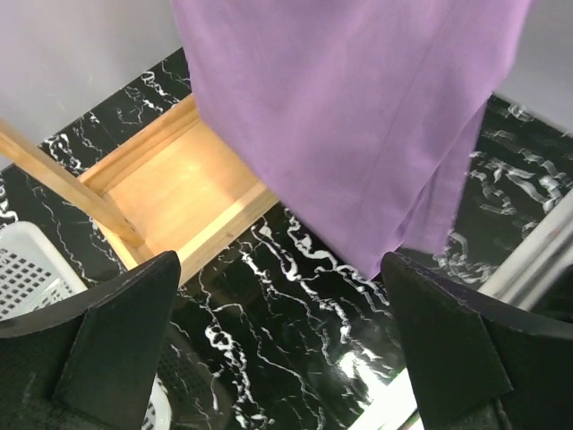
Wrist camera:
Question: What depth would a depth sensor at the camera report for the spot at pixel <132, 202> in cm? A rough figure will do. Write numbers in words.
Answer: fifty-six centimetres

Question: Distance of the spot at pixel <90, 381> from the lens in cm? A rough figure will do. Write numbers in words.
Answer: eight centimetres

Question: What's the camera depth reading for the spot at pixel <497, 167> in cm? A rough figure will do. Write numbers in words.
Answer: fifty centimetres

Question: Find which of the spot at pixel <487, 316> and the spot at pixel <474, 179> lies farther from the camera.
Answer: the spot at pixel <474, 179>

Question: Along the viewing direction, how far away is the spot at pixel <185, 164> in cm? A rough figure will do. Write numbers in words.
Answer: fifty-eight centimetres

Question: how far is the spot at pixel <474, 179> from the spot at pixel <497, 167> in real life
Give it in cm. A rough figure will do. Write numbers in words.
Answer: four centimetres

Question: For this image, determine the depth of the spot at pixel <527, 166>. Give it in cm. A rough figure will do. Write numbers in words.
Answer: fifty centimetres

